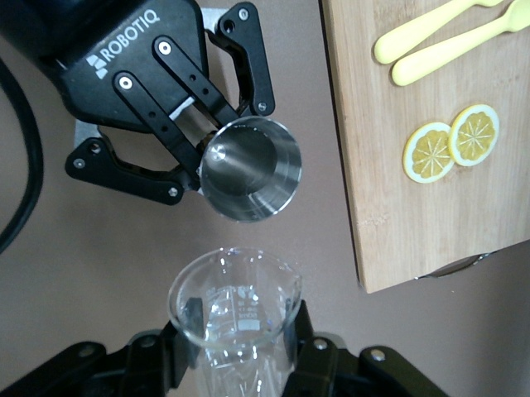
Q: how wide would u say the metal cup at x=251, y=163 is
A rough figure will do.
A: approximately 5 cm
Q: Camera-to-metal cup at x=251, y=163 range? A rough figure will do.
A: approximately 16 cm
